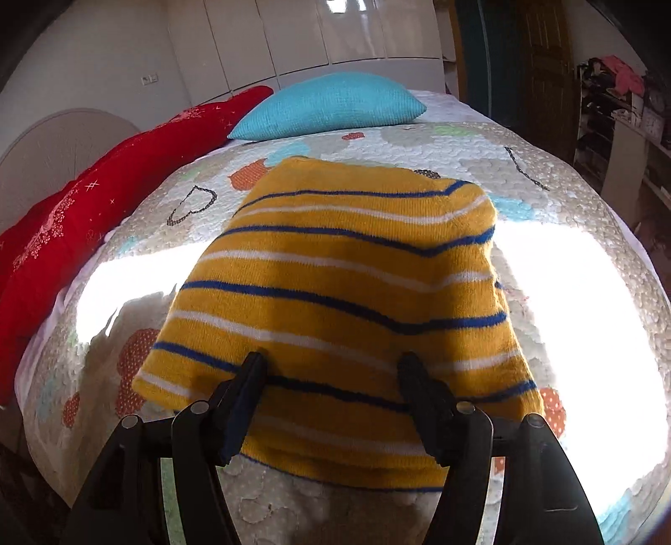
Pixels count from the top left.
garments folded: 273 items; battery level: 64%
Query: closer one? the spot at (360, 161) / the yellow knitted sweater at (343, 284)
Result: the yellow knitted sweater at (343, 284)
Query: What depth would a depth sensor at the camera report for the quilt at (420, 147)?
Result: 34.0cm
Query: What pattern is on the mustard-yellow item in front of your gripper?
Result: blue and white stripes
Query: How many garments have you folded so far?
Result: I have folded 273 garments so far.
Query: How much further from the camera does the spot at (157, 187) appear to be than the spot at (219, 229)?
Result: 24.4cm
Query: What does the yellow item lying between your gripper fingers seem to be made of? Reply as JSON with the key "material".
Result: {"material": "knitted fabric"}
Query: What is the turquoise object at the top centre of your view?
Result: It is a pillow lying on the bed.
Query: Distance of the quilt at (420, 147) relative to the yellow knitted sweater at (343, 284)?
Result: 33.7cm
